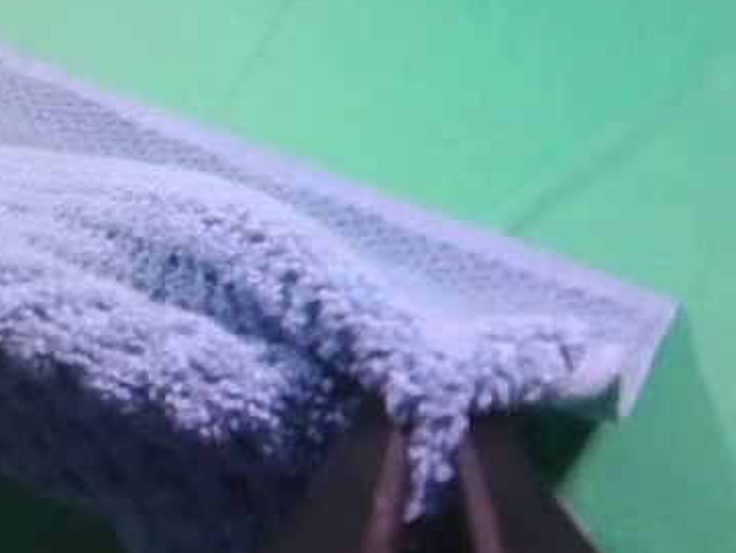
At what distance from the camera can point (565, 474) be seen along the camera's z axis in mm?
471

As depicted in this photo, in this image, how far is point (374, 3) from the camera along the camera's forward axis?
24.24 inches

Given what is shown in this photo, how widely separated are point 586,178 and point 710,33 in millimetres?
107

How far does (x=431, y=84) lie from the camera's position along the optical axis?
22.98 inches

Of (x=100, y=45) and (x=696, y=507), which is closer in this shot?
(x=696, y=507)

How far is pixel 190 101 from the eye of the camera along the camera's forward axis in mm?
587

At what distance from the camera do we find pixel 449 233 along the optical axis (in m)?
0.519

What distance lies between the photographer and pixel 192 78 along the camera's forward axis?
0.594m

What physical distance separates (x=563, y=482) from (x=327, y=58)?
24.2 centimetres

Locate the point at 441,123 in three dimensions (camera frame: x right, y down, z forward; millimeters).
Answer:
(34, -71, 570)

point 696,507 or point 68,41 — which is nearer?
point 696,507

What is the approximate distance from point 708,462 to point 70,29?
1.204 feet

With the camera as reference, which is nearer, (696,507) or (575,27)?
(696,507)

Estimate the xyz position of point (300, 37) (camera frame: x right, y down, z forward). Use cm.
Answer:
(-3.3, -11.7, 60.5)

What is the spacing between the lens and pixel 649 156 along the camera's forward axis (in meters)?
0.551

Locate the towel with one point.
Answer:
(62,268)

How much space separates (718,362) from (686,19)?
190mm

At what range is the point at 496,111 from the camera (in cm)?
57.2
